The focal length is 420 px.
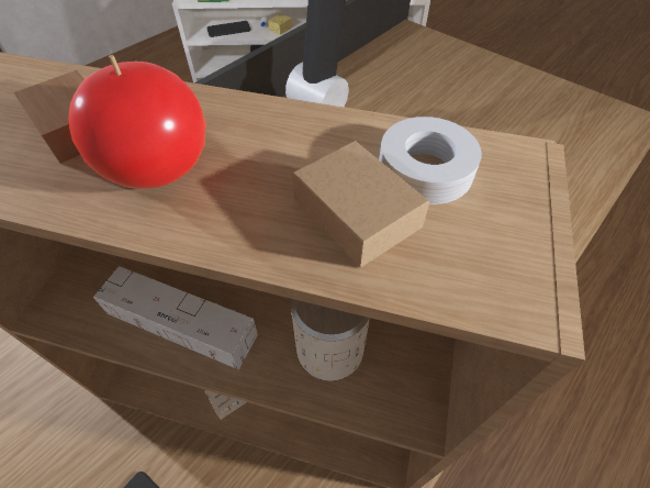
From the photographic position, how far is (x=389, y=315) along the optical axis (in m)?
0.22

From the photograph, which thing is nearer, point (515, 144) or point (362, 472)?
point (515, 144)

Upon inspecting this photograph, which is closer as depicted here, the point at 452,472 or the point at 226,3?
the point at 452,472

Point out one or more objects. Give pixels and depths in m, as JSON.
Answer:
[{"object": "can", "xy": [328, 340], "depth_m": 0.367}, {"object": "box", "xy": [359, 202], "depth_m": 0.233}]

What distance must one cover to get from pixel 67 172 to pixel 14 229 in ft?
0.16

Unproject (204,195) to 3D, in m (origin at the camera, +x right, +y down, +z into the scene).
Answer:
(-0.077, -0.031, 0.269)

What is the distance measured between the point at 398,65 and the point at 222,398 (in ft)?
3.56

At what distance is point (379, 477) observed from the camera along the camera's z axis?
2.046 feet

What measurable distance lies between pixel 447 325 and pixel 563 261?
82 millimetres

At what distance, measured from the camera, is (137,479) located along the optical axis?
62.0 centimetres

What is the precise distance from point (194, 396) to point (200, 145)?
55.2 cm

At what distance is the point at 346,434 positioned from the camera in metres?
0.66

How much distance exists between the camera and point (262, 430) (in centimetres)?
66.2

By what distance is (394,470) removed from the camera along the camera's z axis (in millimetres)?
629

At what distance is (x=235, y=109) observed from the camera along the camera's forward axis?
32.3cm

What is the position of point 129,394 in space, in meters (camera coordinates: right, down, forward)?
(-0.322, 0.246, 0.695)

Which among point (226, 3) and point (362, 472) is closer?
point (362, 472)

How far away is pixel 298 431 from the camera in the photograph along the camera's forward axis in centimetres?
66.1
